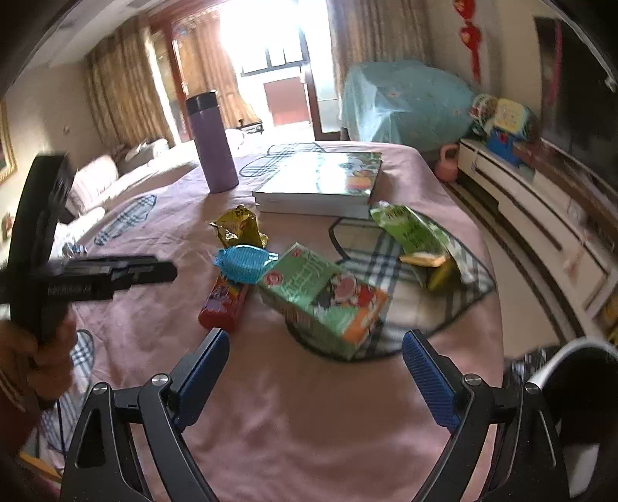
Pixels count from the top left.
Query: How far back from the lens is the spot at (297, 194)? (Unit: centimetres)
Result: 29
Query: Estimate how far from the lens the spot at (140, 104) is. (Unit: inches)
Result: 59
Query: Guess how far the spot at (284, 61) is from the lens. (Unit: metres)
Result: 2.54
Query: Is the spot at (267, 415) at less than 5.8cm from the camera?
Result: no
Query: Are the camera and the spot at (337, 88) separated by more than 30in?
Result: yes
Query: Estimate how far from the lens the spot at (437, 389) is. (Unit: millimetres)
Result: 72
